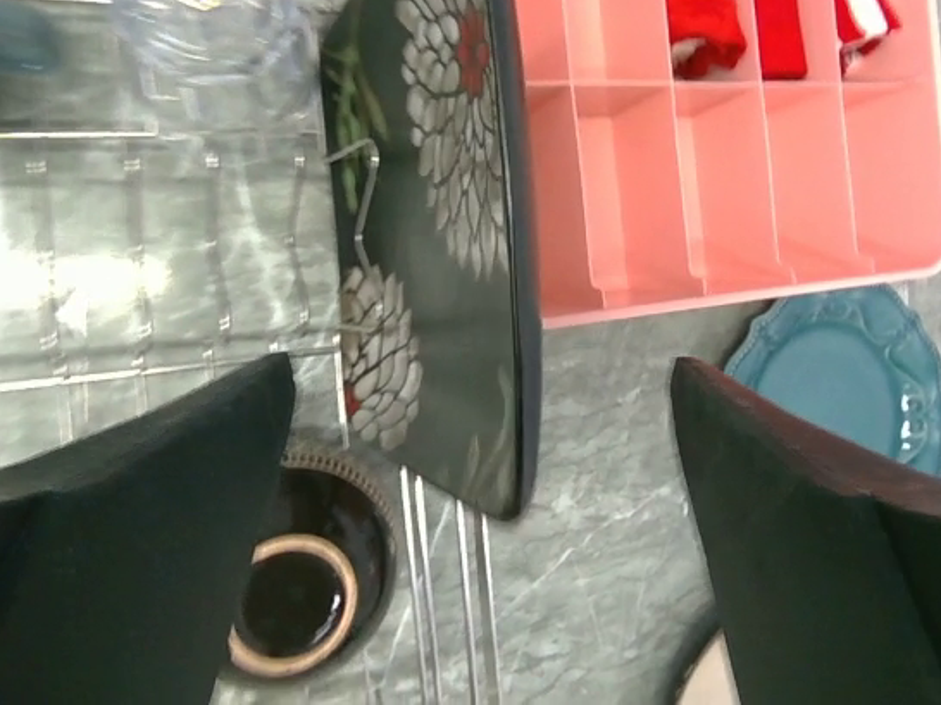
For a person standing where the camera is and facing the same way, which hand, right or left, is farther from the plate at (x=843, y=359)?
left

To move the plate at (x=843, y=359) toward the frame edge it is already nearest, should the wrist yaw right or left?
left

